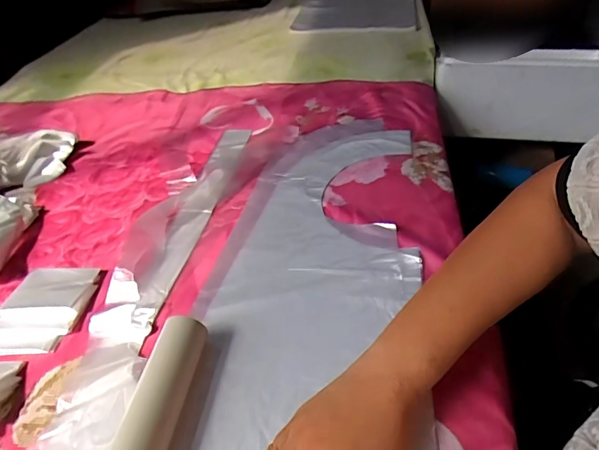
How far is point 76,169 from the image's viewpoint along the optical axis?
655mm

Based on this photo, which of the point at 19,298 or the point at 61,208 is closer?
the point at 19,298

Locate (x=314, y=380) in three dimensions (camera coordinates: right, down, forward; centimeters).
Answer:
(1.4, 13.4, 36.0)

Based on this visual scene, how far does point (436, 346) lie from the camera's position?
293mm

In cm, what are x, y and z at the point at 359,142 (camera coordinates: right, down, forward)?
(8.9, -12.0, 60.5)

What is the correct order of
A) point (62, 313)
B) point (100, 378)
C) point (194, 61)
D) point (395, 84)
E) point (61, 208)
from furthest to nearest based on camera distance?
point (194, 61), point (395, 84), point (61, 208), point (62, 313), point (100, 378)

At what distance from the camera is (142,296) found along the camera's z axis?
448 mm

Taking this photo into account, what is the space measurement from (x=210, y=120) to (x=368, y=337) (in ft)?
1.522

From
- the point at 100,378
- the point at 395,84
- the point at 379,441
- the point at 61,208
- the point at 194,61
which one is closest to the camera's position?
the point at 379,441

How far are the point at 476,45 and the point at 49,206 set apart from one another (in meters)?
1.021

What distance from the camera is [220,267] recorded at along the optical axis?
0.466m

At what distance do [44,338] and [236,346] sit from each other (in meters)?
0.190

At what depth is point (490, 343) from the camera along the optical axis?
343 millimetres

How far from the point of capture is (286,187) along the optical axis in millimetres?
552

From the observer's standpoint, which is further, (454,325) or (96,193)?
(96,193)

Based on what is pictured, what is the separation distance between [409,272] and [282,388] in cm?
16.9

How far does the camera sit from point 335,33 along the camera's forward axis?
86.8 cm

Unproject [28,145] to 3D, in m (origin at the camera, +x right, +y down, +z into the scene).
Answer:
(-0.411, -0.120, 0.666)

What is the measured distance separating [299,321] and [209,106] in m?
0.476

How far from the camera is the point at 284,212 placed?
517 mm

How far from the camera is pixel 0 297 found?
0.484 metres

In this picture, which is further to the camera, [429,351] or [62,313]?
[62,313]

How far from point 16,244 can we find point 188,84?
0.440m
